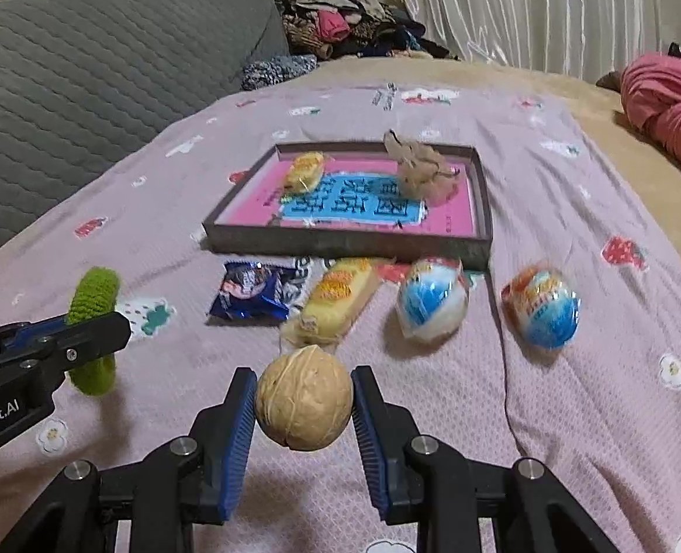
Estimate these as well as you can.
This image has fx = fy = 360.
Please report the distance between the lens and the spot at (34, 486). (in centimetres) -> 15.9 cm
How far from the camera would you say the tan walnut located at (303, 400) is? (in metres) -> 0.101 m
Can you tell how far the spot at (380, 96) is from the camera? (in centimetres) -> 79.0 cm
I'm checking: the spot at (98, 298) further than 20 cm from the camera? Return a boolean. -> false
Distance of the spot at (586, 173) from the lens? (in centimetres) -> 44.3 cm
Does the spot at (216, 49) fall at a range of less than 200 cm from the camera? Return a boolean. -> true
